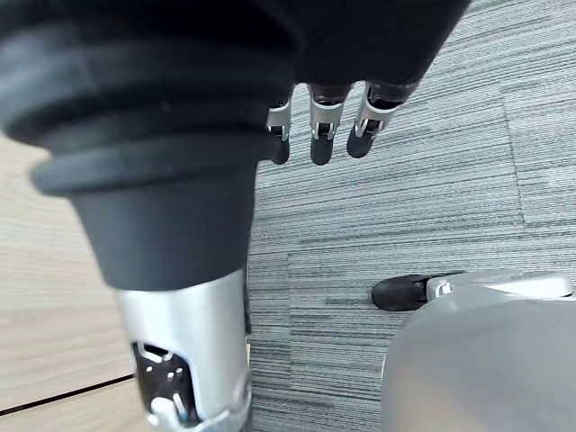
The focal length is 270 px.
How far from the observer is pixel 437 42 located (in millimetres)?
69

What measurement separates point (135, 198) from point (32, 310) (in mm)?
341

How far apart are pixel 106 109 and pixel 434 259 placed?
608mm

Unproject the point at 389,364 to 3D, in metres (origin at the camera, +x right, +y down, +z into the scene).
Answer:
(0.059, 0.075, 0.148)

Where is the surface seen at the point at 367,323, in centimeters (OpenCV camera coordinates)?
(18.4, 20.4, 57.2)

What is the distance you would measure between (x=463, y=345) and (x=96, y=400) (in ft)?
1.34

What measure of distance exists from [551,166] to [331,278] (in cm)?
46.5

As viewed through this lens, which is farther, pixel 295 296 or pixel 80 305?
pixel 295 296

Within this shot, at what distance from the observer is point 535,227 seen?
1.586 ft

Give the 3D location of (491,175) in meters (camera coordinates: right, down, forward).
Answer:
(0.414, -0.101, 0.527)

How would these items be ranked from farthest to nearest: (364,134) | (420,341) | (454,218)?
(454,218), (364,134), (420,341)

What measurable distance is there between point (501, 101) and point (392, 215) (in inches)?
12.29

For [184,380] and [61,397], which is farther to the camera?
[61,397]

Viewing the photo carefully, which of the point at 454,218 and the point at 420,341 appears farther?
the point at 454,218

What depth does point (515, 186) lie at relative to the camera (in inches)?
19.97

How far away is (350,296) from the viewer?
597mm

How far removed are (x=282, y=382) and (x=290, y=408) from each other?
0.05 meters

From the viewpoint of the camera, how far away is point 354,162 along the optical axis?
2.136 feet

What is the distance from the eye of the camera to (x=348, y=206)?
2.088 ft

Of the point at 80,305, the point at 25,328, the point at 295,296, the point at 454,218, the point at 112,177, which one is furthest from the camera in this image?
the point at 295,296

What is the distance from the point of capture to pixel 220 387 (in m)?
0.06

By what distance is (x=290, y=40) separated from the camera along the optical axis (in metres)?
0.05

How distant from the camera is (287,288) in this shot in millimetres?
663
